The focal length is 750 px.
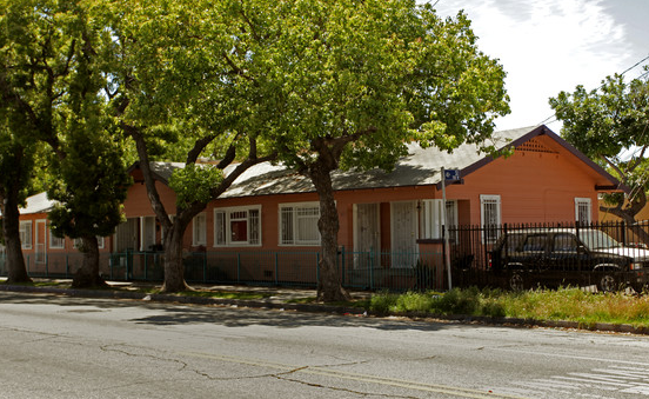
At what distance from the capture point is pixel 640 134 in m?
34.2

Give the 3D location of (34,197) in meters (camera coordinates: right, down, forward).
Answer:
(-16.61, -0.14, 42.59)

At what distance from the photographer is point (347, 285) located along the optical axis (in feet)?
77.3

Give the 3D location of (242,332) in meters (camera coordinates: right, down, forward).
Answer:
(-1.49, 2.43, 13.67)

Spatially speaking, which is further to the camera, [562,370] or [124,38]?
[124,38]

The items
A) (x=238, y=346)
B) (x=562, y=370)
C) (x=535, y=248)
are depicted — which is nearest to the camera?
(x=562, y=370)

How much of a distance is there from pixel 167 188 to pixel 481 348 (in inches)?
869

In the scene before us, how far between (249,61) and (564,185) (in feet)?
46.3

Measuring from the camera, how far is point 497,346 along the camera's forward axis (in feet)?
38.7

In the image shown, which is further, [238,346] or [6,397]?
[238,346]

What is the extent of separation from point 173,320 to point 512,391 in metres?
9.49

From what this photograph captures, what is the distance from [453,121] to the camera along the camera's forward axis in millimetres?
18643

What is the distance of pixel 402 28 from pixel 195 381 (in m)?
12.0

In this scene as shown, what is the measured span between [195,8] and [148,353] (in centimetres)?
1139

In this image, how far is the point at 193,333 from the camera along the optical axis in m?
13.4

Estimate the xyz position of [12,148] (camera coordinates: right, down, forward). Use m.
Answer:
(-12.40, -2.01, 29.50)

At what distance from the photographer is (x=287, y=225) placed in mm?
27421

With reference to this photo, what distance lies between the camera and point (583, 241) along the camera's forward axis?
1969cm

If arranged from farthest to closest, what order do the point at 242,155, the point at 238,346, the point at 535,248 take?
the point at 242,155, the point at 535,248, the point at 238,346

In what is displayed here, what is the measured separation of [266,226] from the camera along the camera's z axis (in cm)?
2813

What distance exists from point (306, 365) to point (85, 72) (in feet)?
58.4

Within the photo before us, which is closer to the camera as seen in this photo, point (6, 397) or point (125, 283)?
point (6, 397)

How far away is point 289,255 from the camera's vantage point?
26.3 meters
